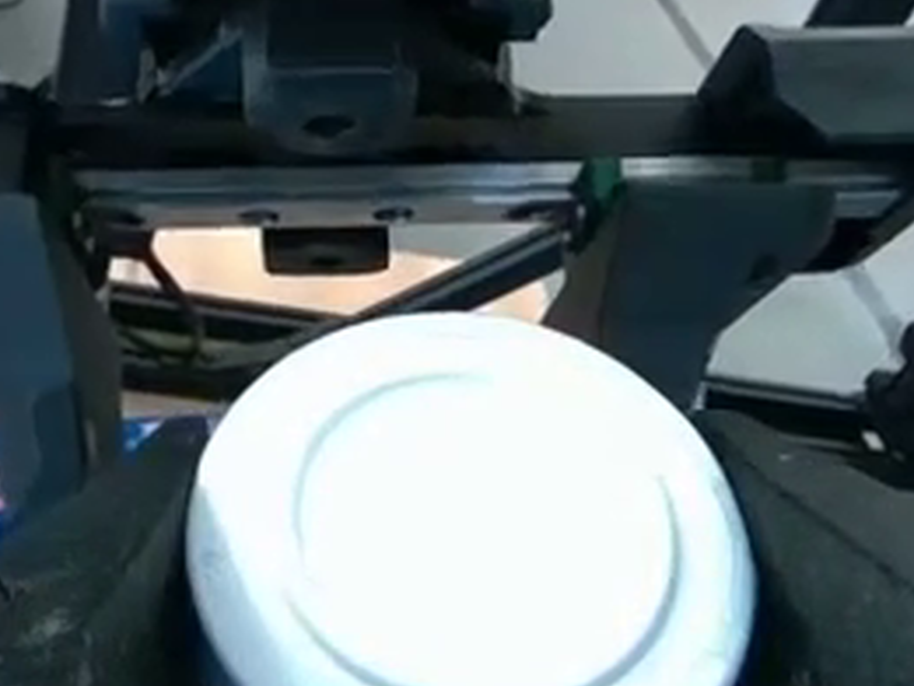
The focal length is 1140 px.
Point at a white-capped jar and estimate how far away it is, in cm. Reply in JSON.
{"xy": [464, 554], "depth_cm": 8.7}
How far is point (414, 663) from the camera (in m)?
0.08
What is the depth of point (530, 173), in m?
0.16
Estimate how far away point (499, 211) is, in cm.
17.0
